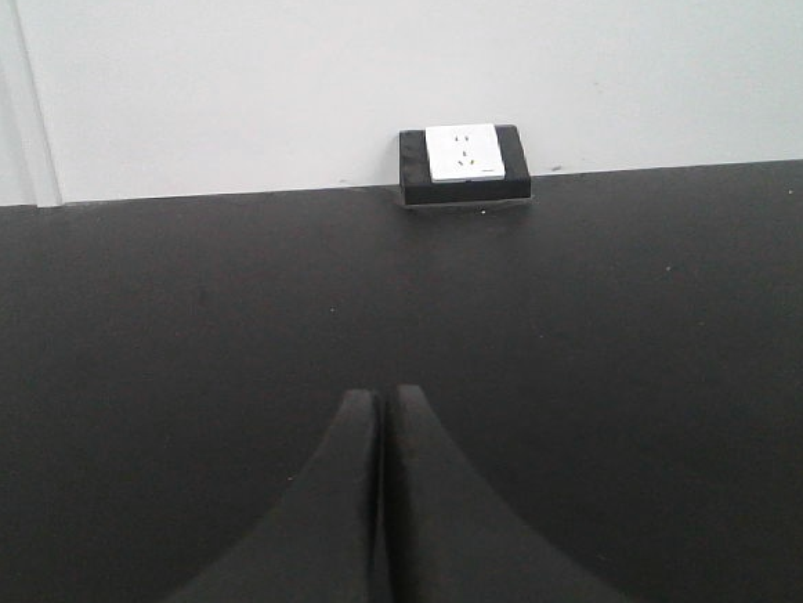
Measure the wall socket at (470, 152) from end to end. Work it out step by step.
Actual size ≈ 8.3 cm
Edge pixels: (428, 155), (499, 151)
Size in the image = √((499 - 428)² + (155 - 151)²) = 71 px
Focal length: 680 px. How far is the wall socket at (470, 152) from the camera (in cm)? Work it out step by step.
Depth = focal length × actual size / size in the image = 680 × 8.3 / 71 = 79.5 cm
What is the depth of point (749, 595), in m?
0.281
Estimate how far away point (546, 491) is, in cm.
34.1
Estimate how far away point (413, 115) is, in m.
0.841
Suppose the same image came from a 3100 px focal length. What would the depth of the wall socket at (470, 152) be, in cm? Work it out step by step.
Depth = focal length × actual size / size in the image = 3100 × 8.3 / 71 = 362.4 cm
